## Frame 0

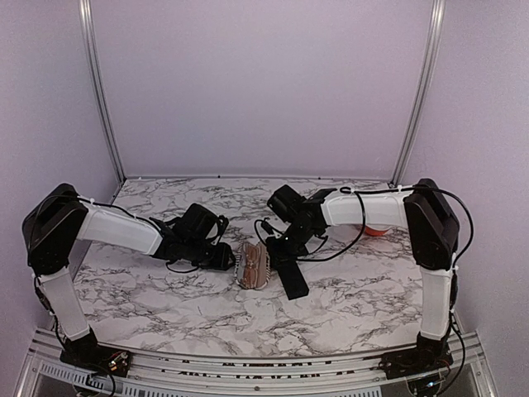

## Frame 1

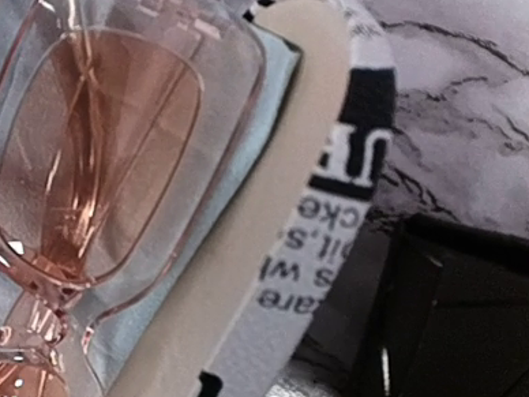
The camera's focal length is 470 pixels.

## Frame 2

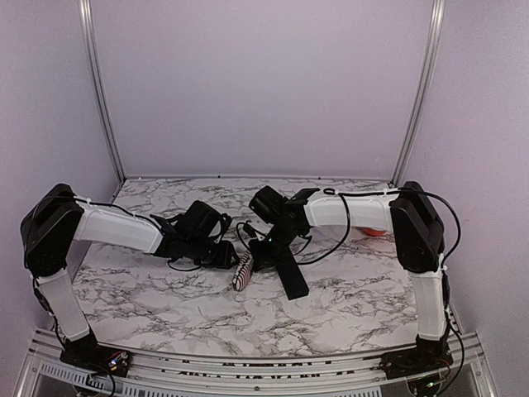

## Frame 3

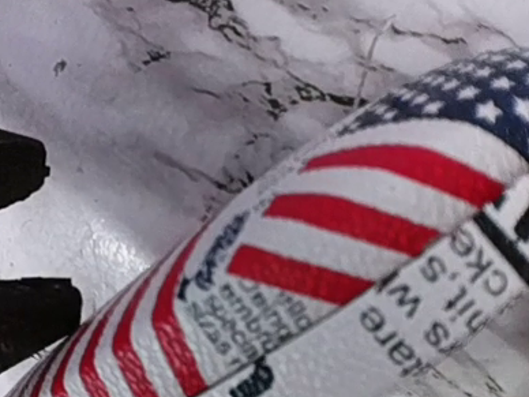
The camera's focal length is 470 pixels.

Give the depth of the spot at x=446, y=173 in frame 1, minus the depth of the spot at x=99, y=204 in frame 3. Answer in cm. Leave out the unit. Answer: -2.7
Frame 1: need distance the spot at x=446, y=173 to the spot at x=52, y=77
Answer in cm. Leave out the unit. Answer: 8.3
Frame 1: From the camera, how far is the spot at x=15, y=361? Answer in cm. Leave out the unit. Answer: 9.8
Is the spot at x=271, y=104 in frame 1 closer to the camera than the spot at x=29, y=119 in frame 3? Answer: yes
